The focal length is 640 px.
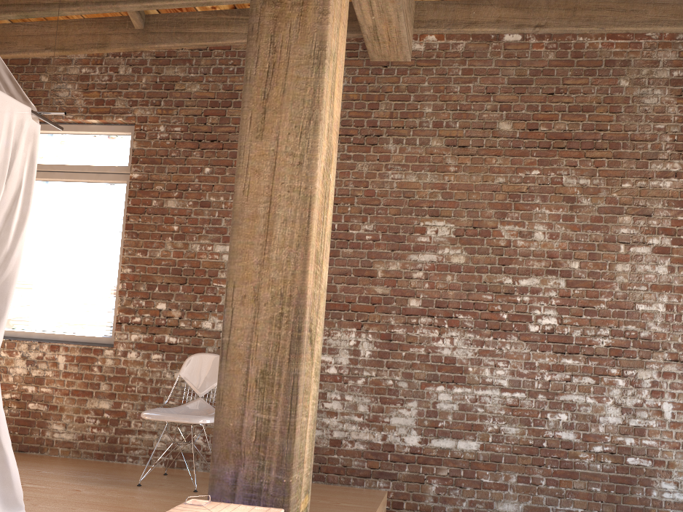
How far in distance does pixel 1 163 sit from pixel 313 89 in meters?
1.82

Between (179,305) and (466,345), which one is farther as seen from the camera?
(179,305)

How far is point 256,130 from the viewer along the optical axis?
224 cm

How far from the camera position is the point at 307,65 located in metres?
2.24

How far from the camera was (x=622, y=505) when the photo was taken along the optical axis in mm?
4191

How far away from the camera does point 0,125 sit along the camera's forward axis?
3160 millimetres

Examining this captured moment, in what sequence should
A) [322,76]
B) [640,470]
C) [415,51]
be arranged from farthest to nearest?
[415,51], [640,470], [322,76]

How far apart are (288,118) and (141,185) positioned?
3300 millimetres

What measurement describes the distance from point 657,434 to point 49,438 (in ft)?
14.9

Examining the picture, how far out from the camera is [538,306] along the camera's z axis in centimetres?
450

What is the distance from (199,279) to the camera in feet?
16.4

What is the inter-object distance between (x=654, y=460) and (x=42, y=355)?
15.2ft

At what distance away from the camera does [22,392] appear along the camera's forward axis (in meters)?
5.14

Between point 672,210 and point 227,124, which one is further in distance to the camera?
point 227,124

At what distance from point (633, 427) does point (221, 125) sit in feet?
12.4

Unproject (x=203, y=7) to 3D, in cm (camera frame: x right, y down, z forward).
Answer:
(-107, -191, 522)

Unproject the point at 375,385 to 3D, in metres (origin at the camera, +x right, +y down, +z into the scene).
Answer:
(0.25, 0.95, 4.63)

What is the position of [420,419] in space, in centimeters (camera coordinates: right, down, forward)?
(57, 118, 453)

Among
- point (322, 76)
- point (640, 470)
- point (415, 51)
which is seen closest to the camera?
point (322, 76)

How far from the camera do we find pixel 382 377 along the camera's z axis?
4.63m

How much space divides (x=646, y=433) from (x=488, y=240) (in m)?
1.72

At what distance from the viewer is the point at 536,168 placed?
15.3 feet

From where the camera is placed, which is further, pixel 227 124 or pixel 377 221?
pixel 227 124
